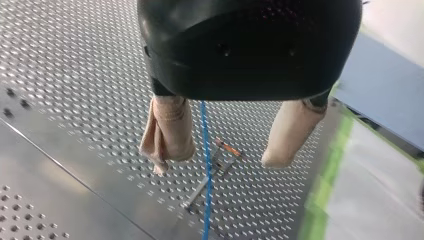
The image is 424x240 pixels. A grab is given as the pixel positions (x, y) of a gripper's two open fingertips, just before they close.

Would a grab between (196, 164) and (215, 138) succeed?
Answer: No

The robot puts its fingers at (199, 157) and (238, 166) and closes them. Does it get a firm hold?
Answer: Yes

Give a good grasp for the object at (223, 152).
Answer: [[197, 146], [237, 168]]

